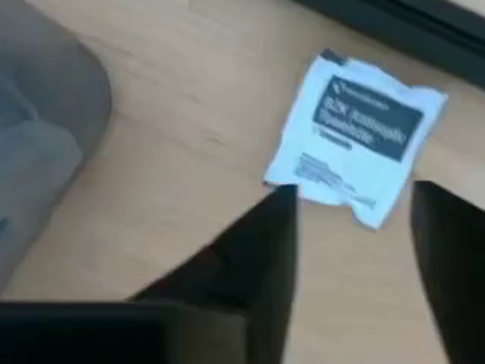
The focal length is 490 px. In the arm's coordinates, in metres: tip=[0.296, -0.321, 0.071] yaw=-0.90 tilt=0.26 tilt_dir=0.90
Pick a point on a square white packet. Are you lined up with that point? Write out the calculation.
Square white packet: pixel (361, 117)
Going straight down, the gripper lands at: (348, 148)
Offset right in the image ≈ 0.005 m
Offset up in the image ≈ 0.011 m
Image right, in the arm's axes = (cos(yaw), sin(yaw)) = (cos(-0.90), sin(-0.90)) = (0.622, -0.783)
Image up, in the arm's axes = (-sin(yaw), cos(yaw)) = (0.783, 0.622)
Move = offset right × image right + offset up × image up = 0.005 × (0.622, -0.783) + 0.011 × (0.783, 0.622) = (0.012, 0.003) m
Target = tip + move = (0.296, -0.321) + (0.012, 0.003) = (0.308, -0.318) m
Length of the move = √(0.012² + 0.003²) = 0.012 m
Lined up (within 0.02 m)? 0.012 < 0.02, so yes
